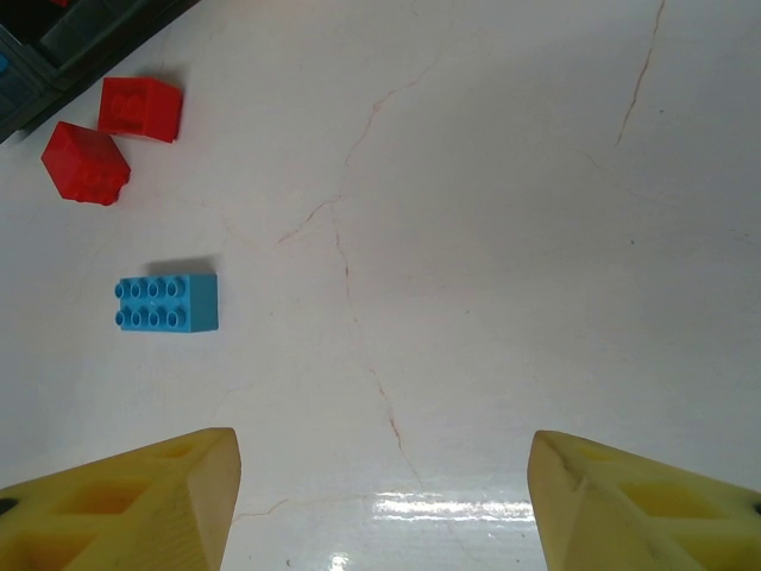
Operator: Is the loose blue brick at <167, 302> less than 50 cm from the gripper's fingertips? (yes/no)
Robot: yes
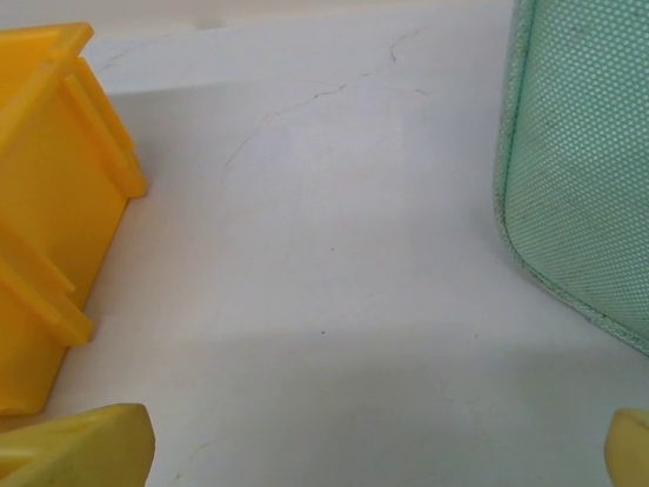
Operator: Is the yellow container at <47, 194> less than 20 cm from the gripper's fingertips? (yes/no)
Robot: yes
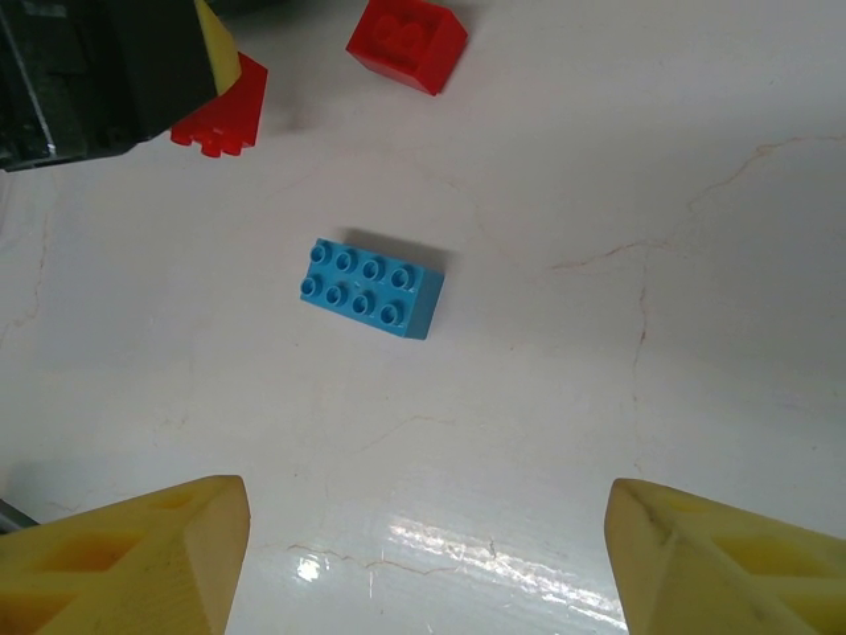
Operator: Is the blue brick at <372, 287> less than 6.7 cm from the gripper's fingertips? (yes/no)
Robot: no
